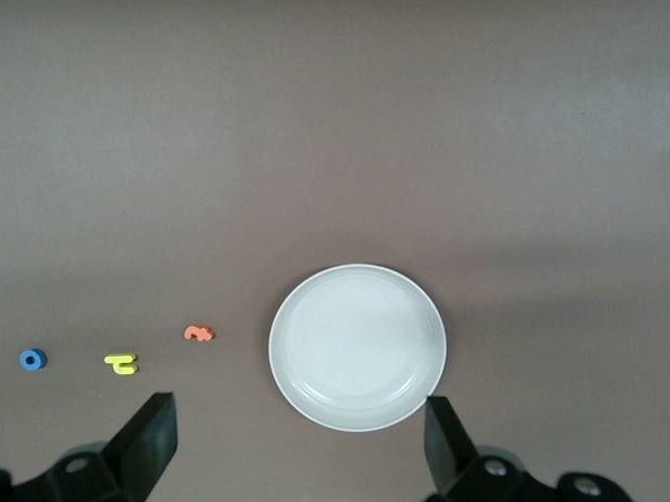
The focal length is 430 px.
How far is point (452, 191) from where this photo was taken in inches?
18.47

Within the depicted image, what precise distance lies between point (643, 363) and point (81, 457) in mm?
584

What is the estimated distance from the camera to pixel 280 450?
519 mm

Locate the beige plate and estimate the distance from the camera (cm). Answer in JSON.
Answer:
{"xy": [357, 346], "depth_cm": 49.3}

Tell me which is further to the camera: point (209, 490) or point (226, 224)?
point (209, 490)

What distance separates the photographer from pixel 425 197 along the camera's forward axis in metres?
0.470

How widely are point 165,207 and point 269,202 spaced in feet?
0.387

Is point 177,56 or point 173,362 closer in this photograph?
point 177,56

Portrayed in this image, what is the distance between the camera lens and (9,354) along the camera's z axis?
19.81 inches

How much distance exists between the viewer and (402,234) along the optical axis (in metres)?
0.477

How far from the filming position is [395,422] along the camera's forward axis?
487mm

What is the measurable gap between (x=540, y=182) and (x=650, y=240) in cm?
14.5

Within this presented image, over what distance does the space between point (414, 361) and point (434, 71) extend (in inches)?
12.70

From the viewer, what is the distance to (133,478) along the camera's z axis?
11.6cm

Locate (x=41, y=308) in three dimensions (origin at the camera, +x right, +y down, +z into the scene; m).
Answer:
(-0.348, 0.069, 0.494)

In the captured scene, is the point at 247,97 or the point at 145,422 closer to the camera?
the point at 145,422

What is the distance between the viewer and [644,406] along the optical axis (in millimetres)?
504

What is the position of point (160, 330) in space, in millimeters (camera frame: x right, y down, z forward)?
(-206, 94, 497)
